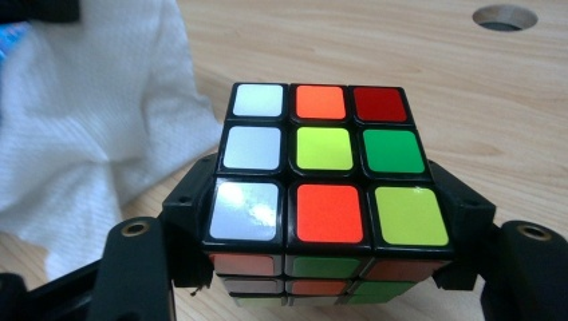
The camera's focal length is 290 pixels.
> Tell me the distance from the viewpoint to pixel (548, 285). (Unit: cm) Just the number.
4.7
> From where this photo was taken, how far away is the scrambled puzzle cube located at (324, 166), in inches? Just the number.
2.7
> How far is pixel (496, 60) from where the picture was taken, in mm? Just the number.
229
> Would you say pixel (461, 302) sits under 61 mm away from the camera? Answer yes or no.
No.
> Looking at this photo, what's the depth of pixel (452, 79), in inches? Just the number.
8.8
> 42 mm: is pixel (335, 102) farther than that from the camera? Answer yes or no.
Yes.
